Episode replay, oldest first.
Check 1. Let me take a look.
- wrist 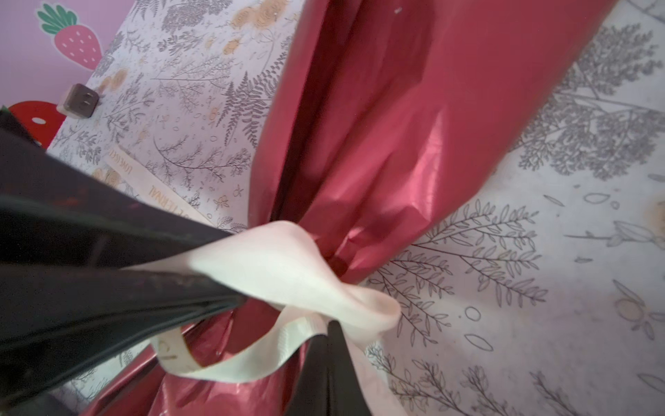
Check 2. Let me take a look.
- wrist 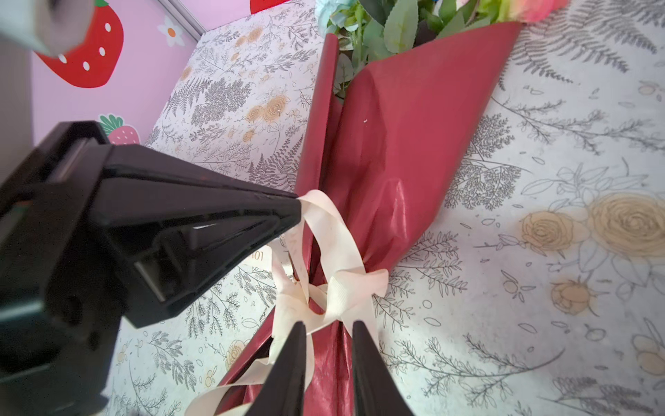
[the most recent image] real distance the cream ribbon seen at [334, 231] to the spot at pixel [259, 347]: 108 millimetres
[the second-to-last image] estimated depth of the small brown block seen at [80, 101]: 344 millimetres
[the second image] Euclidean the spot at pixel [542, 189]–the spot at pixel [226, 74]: 511 millimetres
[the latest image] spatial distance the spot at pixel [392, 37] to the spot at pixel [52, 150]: 249 millimetres
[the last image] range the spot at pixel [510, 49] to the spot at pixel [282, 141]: 251 millimetres
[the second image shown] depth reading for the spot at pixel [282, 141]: 316 millimetres
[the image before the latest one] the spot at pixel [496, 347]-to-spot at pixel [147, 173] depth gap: 149 millimetres
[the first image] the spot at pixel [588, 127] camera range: 115 millimetres
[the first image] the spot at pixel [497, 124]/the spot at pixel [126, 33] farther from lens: the spot at pixel [126, 33]
